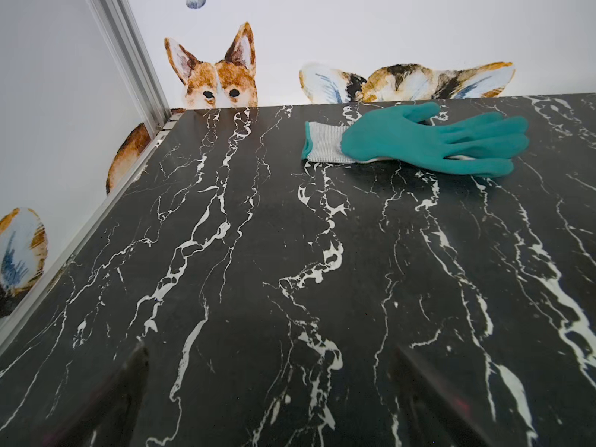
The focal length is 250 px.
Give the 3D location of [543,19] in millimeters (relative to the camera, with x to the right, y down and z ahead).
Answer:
(303, -239, 341)

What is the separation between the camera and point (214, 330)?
176 mm

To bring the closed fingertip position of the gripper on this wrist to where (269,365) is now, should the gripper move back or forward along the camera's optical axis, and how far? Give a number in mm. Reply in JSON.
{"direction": "forward", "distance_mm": 67}

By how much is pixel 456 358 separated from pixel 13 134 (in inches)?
16.86

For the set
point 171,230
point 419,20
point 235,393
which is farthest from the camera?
point 419,20

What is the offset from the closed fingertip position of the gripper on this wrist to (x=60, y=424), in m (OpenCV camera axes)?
(-0.048, -0.003, -0.040)

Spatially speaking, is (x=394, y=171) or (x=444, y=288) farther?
(x=394, y=171)

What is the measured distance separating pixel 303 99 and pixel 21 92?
36.0 centimetres

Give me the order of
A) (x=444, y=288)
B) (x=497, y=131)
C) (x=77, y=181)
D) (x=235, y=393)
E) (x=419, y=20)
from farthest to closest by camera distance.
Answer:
(x=419, y=20) > (x=77, y=181) > (x=497, y=131) > (x=444, y=288) > (x=235, y=393)

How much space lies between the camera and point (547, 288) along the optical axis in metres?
0.192

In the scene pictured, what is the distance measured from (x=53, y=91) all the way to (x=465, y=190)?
1.518 feet

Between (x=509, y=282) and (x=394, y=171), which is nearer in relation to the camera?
(x=509, y=282)

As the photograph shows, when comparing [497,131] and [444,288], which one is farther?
[497,131]

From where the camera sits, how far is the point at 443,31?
354mm

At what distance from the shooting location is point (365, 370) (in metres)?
0.161

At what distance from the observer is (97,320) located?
0.599 ft

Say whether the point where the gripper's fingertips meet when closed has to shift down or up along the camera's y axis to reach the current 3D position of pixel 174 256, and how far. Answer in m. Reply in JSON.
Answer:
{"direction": "up", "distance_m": 0.021}

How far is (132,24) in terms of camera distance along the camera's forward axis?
348 mm

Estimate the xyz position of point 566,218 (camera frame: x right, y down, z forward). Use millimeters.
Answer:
(219, -4, 230)

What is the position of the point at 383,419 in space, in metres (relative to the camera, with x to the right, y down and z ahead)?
(0.046, 0.101, 0.145)

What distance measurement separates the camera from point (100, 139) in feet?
1.081

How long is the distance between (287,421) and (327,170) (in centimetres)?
21.8

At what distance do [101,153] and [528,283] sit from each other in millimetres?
488

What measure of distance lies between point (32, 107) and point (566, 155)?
56.7cm

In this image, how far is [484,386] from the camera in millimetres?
155

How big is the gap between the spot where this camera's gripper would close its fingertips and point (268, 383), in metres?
0.076

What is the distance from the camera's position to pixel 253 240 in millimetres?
227
